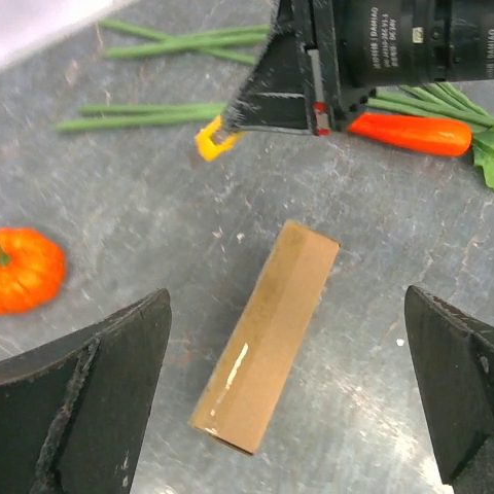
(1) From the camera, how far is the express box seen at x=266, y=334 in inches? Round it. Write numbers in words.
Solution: twelve inches
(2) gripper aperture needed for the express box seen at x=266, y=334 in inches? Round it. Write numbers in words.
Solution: two inches
